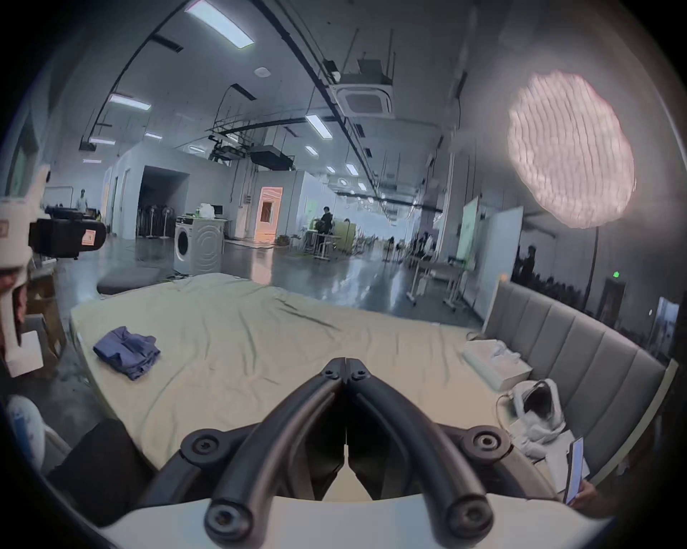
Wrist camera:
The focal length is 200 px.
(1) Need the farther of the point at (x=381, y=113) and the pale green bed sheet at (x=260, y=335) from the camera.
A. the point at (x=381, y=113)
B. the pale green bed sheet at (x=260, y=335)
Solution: A
